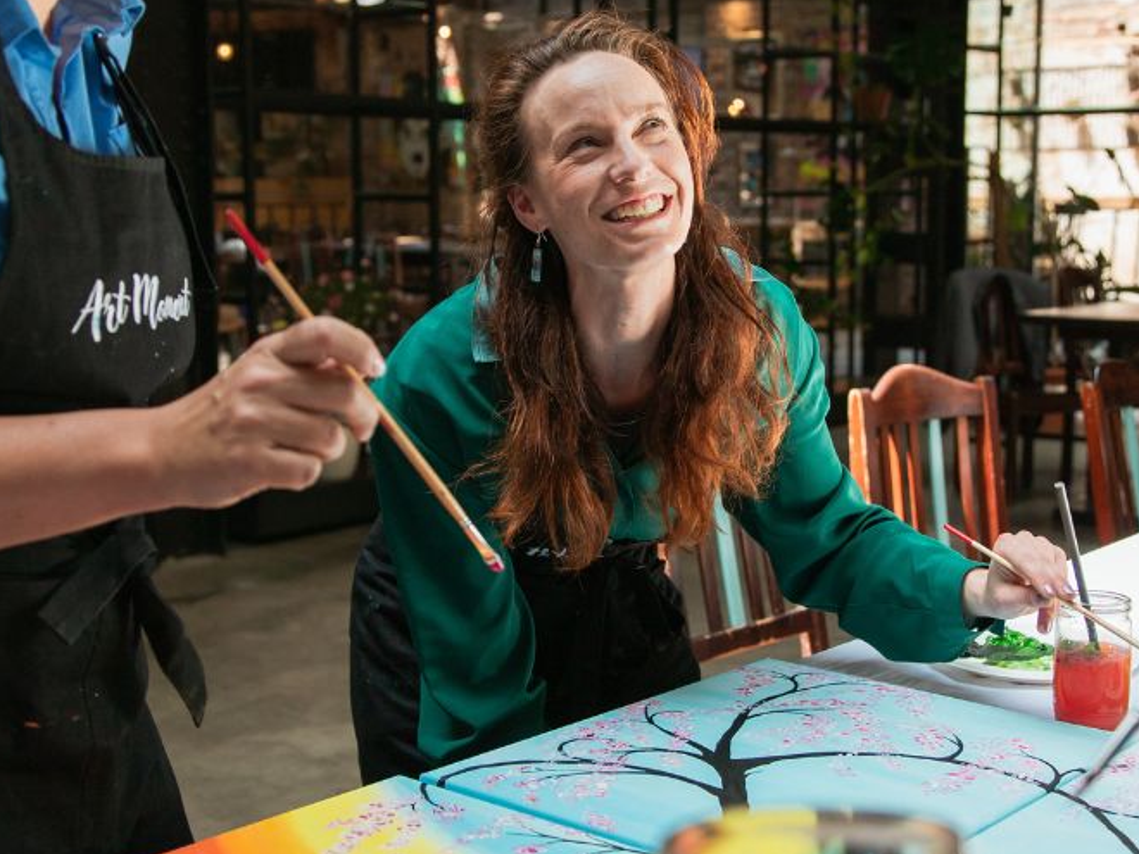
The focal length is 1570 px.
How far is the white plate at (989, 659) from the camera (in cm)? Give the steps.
Edges: (948, 662), (1051, 683)
Physical span ≈ 12.4 cm
Apparent span = sqrt((1051 - 948)^2 + (683 - 662)^2) = 105 px
Distance from the camera = focal length * physical span / apparent span = 1570 * 12.4 / 105 = 185.4 cm
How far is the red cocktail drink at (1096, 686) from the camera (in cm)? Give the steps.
Edges: (1100, 641), (1100, 730)
Physical span ≈ 9.6 cm
Apparent span = 730 - 641 = 89 px
Distance from the camera = focal length * physical span / apparent span = 1570 * 9.6 / 89 = 169.3 cm
